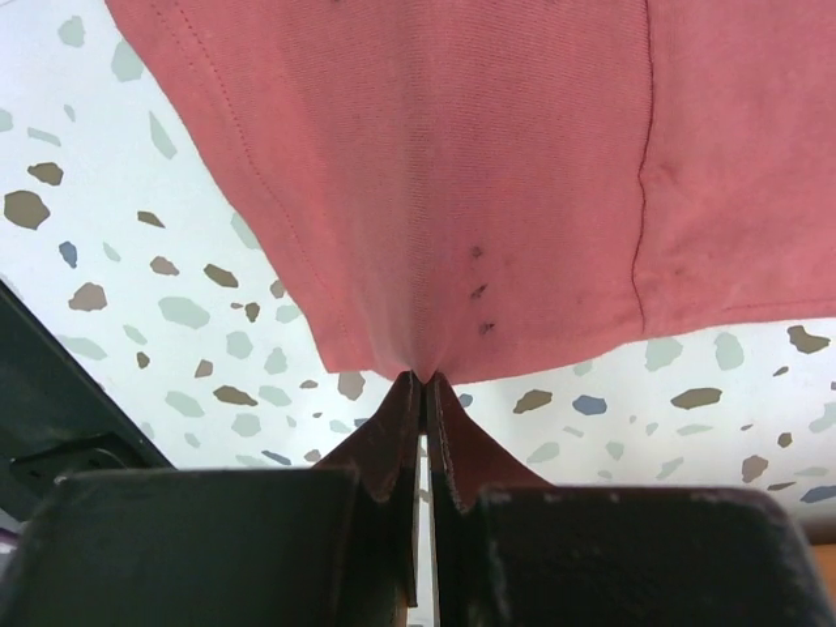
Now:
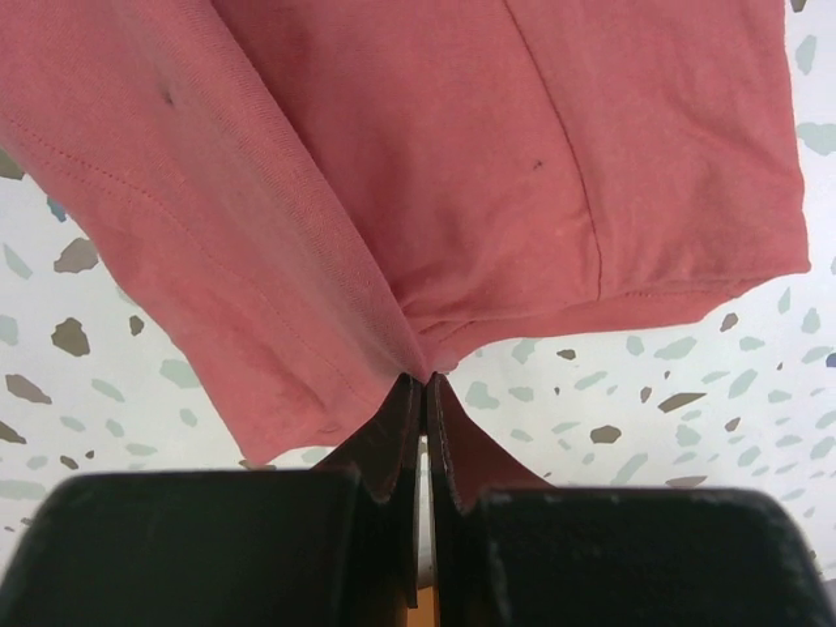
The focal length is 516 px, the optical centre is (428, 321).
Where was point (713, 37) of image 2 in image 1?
out of view
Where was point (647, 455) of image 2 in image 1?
out of view
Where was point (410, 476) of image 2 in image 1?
on the gripper
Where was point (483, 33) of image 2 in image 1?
out of view
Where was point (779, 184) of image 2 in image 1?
out of view
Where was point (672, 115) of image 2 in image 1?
out of view
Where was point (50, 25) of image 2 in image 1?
out of view
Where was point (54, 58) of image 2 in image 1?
out of view
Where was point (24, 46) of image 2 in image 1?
out of view
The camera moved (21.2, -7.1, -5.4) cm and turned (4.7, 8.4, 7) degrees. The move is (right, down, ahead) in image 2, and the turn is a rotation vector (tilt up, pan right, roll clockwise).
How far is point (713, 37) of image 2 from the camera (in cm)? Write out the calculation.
Match in image 1: out of view, so can't triangulate
Depth by eye ~ 18.7 cm
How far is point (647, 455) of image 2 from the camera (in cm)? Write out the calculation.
Match in image 1: out of view, so can't triangulate
Depth by eye ~ 30.7 cm
